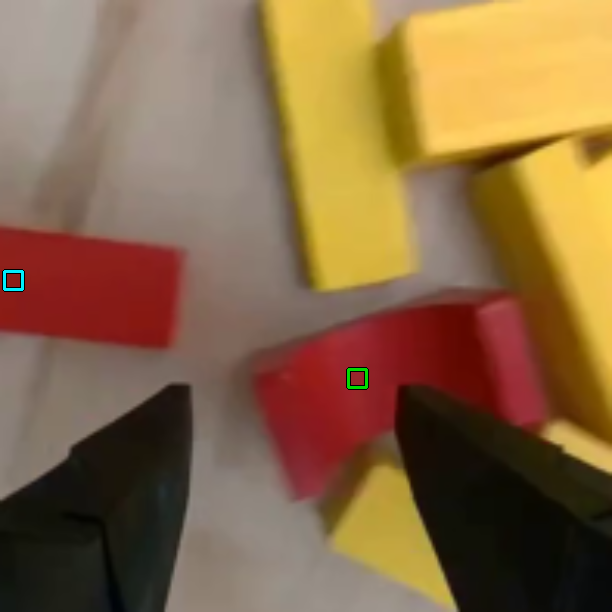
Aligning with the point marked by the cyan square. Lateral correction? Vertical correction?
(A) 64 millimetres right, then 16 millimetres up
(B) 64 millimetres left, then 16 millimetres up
B
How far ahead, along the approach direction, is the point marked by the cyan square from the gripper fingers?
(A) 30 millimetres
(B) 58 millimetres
A
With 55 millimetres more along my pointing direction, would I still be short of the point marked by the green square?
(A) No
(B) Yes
A
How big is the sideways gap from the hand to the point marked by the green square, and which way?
17 millimetres right
